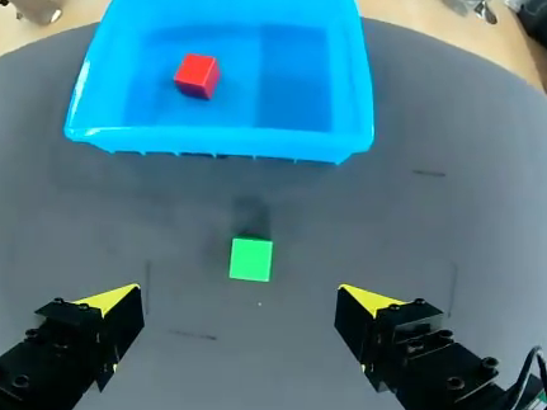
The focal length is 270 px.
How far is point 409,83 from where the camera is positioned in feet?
0.785

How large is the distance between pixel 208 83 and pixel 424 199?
223 millimetres

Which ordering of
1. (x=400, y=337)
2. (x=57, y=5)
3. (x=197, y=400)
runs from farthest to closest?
(x=57, y=5), (x=197, y=400), (x=400, y=337)

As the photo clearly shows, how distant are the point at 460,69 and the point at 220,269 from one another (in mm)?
360

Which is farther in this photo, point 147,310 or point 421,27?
point 421,27

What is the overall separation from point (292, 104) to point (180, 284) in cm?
18.8

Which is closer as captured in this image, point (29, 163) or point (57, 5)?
point (29, 163)

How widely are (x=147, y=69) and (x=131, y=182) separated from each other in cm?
12.0

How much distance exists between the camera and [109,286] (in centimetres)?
21.3

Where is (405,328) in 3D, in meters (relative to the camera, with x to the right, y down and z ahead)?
(0.042, 0.038, 0.070)

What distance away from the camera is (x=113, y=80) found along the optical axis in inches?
7.89

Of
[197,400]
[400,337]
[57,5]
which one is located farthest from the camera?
[57,5]

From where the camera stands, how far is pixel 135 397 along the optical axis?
0.668 ft

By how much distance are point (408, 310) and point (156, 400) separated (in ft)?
0.869

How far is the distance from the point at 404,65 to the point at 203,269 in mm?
292

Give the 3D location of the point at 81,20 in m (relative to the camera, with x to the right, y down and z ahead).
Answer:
(-1.107, -1.099, 1.001)

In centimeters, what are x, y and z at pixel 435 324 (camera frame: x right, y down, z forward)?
(5.6, 4.0, 7.2)

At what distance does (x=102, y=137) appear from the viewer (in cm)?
16.1

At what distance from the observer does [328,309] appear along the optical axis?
0.715 feet

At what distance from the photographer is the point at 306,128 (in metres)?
0.227

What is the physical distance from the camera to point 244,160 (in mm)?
227

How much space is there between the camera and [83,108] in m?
0.165

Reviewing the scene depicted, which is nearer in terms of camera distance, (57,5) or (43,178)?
(43,178)
